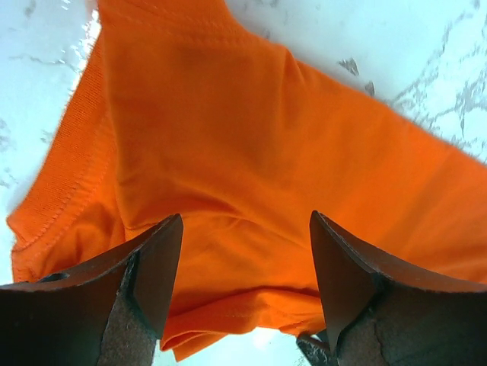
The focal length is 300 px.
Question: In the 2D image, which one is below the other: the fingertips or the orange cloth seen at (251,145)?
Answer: the fingertips

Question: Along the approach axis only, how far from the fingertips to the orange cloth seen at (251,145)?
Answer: around 1.2 inches

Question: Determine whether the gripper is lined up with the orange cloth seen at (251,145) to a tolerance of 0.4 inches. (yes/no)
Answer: no

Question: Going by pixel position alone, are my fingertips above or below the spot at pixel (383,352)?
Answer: above

